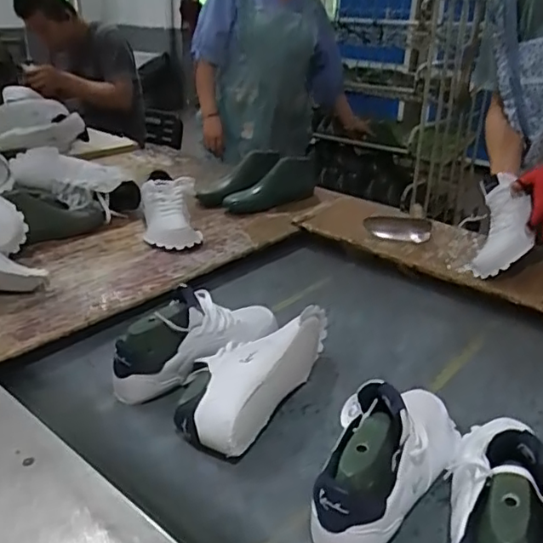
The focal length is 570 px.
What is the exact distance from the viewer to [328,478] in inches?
22.54

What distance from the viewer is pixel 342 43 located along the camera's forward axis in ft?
7.41

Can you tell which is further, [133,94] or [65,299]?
[133,94]

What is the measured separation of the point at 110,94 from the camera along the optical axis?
7.315 feet

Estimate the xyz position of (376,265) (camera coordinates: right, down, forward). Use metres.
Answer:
(0.213, -0.013, 1.162)

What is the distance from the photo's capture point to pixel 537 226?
1.06 metres

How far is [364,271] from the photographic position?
1.16 m

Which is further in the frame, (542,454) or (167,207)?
(167,207)

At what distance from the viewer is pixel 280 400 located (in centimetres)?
78.0

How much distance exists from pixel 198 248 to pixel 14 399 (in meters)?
0.51

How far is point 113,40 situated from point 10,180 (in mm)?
1280

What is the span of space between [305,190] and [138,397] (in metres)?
0.79

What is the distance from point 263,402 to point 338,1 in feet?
6.73

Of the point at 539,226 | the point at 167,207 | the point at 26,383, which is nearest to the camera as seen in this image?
the point at 26,383

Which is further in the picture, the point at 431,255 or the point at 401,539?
the point at 431,255

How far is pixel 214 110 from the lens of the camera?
205.7cm

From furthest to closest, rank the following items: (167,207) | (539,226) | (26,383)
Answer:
1. (167,207)
2. (539,226)
3. (26,383)

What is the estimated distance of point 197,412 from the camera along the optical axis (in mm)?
700

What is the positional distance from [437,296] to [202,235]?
500mm

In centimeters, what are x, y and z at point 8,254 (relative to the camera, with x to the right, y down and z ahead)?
(-47.5, -3.0, 103.7)

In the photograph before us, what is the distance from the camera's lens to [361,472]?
1.854 ft

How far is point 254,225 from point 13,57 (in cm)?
130.5

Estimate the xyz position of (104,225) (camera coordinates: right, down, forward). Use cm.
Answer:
(-36.8, -10.2, 126.0)
